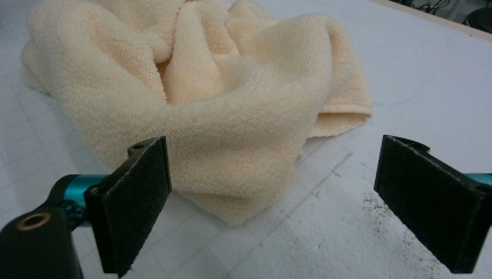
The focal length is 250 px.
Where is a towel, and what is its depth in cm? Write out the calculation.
Pixel: (214, 76)
Edges: (65, 112), (370, 112)
Size in the image = 370 − 65 = 305 px
Physical size ≈ 20.3 cm
Distance = focal length × physical size ÷ size in the image = 250 × 20.3 ÷ 305 = 16.6 cm
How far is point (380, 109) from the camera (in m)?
0.216
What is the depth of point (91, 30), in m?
0.144
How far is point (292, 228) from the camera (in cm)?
14.8
